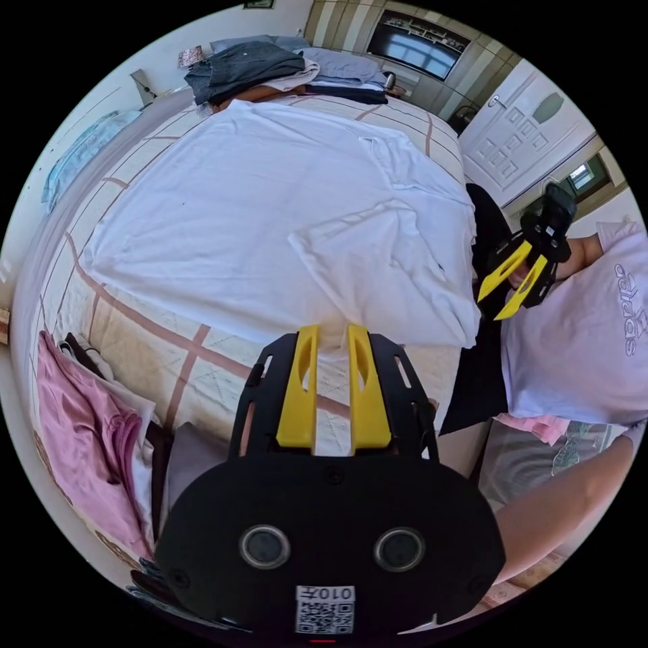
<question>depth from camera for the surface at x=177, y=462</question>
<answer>roughly 13.5cm</answer>
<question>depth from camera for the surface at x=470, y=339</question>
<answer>roughly 27.0cm</answer>
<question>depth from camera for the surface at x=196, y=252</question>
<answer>roughly 20.5cm</answer>
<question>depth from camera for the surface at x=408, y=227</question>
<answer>roughly 25.2cm</answer>
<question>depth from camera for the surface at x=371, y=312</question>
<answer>roughly 22.2cm</answer>
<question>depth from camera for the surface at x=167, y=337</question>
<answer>roughly 18.7cm</answer>
